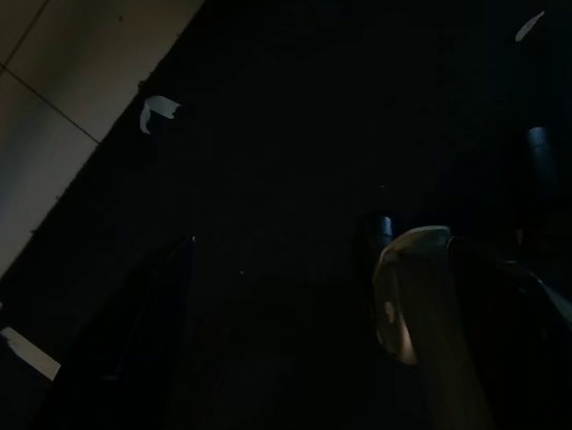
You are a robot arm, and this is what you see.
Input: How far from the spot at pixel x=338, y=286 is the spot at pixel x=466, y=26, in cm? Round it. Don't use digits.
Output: Forty-one centimetres.
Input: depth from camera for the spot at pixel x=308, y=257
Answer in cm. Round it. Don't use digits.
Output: Sixty-three centimetres.
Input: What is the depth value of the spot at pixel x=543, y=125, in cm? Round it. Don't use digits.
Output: Fifty-nine centimetres.
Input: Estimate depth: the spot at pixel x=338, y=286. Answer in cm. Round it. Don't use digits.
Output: Sixty-four centimetres.
